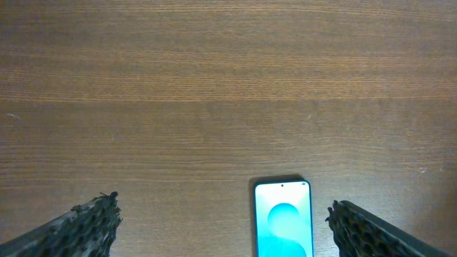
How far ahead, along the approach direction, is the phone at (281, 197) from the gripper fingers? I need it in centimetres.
~16.0 cm

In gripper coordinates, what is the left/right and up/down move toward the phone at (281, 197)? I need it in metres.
right 0.069 m, then down 0.139 m

